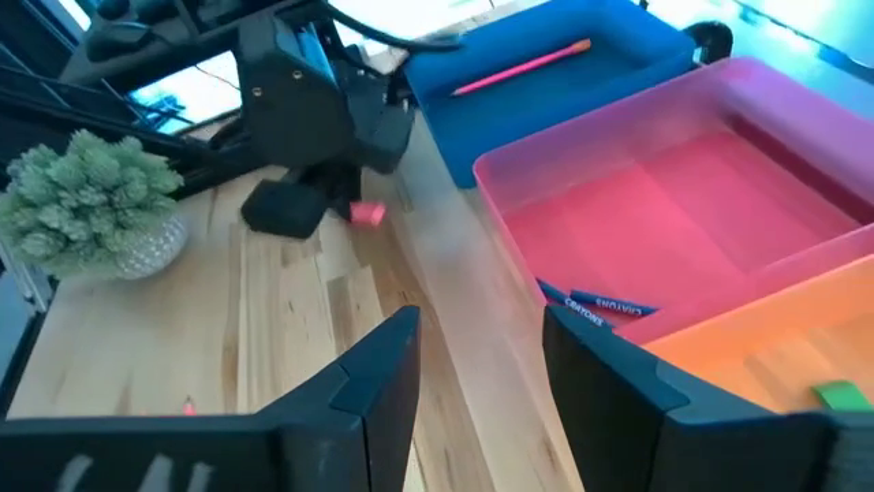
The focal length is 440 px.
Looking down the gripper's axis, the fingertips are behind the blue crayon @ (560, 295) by 21.1 cm.
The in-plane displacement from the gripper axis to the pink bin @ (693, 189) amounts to 20.3 cm to the right and 3.1 cm down.
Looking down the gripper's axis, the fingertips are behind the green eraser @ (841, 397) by 11.3 cm.
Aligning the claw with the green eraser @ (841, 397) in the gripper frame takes 21.9 cm to the right and 11.5 cm down.
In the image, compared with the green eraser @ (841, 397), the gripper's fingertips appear higher.
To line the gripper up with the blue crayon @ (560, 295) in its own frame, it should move 7.8 cm to the right and 10.0 cm down.
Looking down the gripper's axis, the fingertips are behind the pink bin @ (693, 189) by 27.8 cm.
